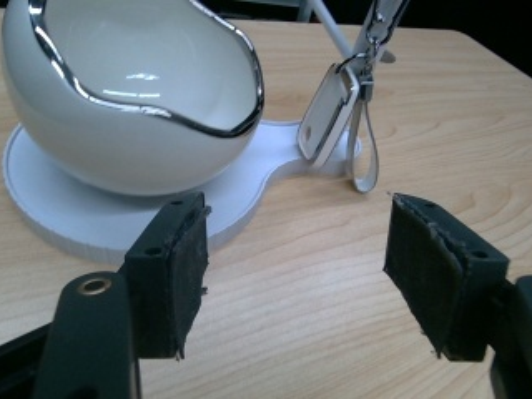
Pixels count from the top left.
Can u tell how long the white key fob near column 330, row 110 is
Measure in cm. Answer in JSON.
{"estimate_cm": 7}
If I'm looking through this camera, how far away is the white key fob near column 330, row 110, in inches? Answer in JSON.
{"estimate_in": 10}
